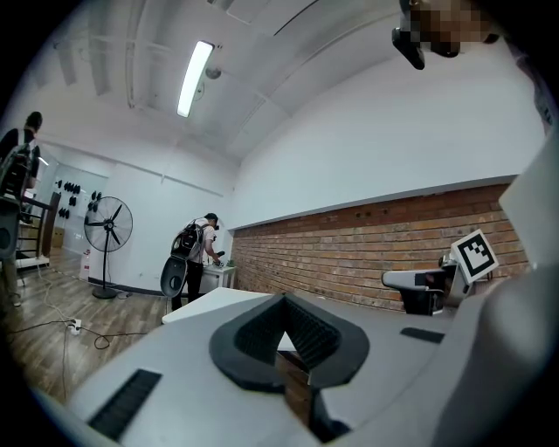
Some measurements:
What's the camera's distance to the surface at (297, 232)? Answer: About 127.4 cm from the camera.
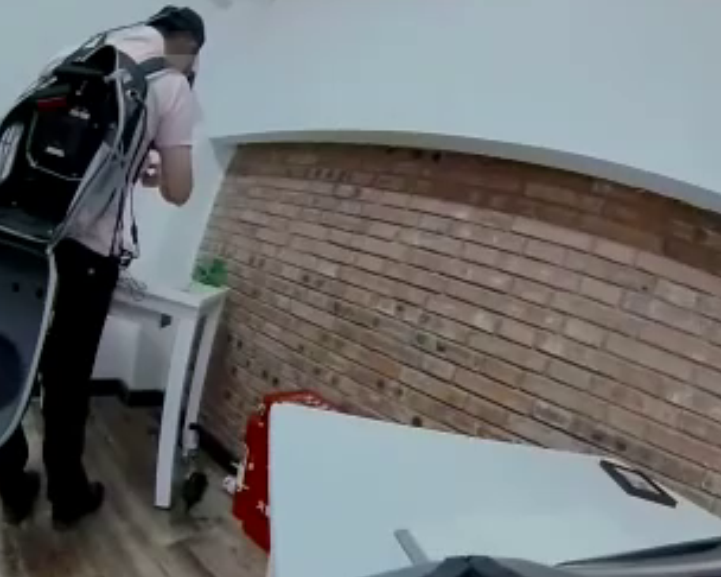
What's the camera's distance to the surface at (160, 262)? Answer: About 181.5 cm from the camera.
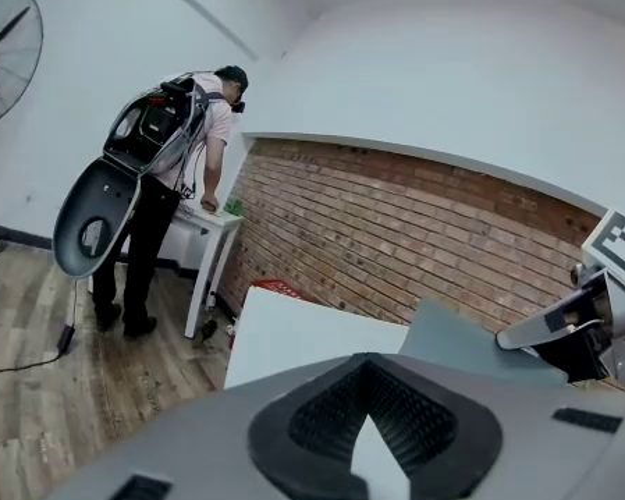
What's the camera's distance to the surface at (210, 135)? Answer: About 90.7 cm from the camera.
